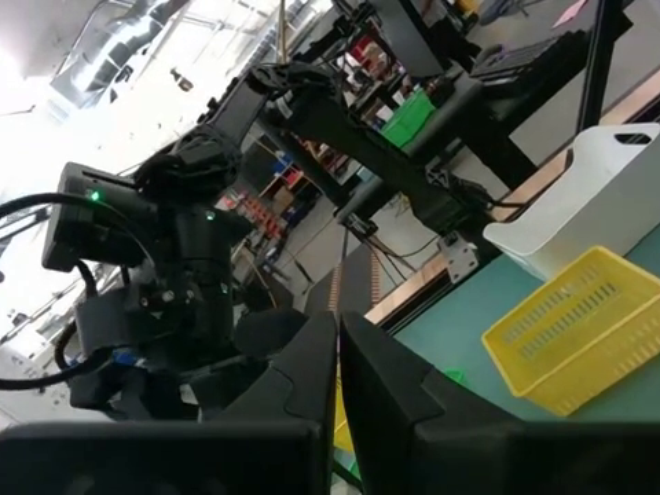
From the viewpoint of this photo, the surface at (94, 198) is 281 mm away.
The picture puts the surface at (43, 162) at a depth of 3619 mm.
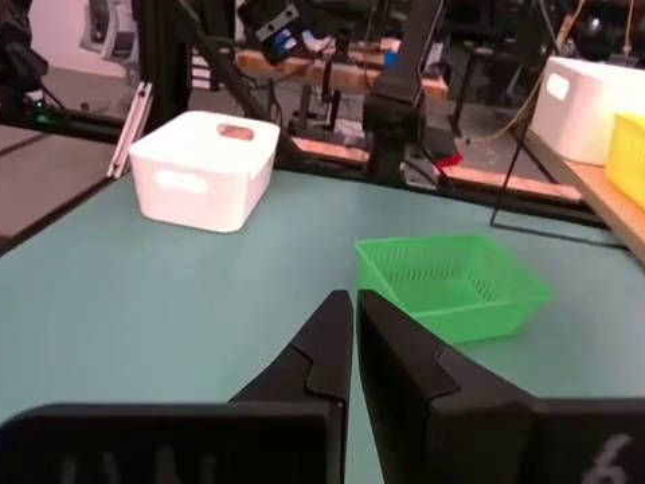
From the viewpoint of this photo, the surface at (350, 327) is 84 mm away.
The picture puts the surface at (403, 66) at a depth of 608 mm.
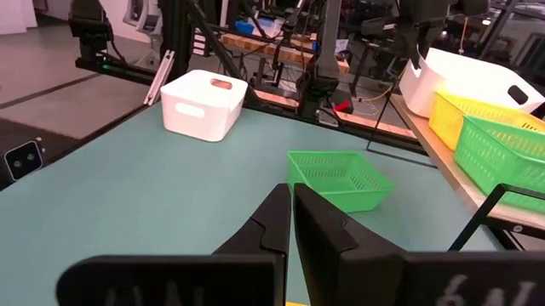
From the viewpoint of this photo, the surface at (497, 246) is 460 mm away.
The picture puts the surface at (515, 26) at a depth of 3745 mm.
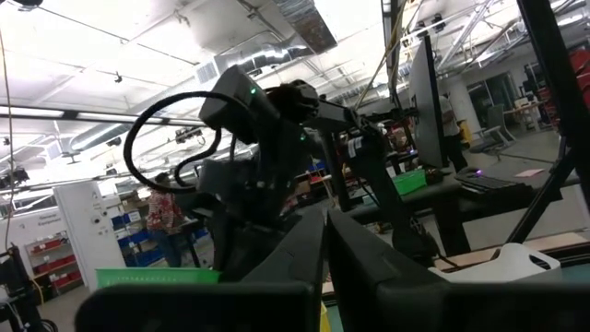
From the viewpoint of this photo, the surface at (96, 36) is 2881 mm away.
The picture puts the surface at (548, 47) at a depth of 537 mm.
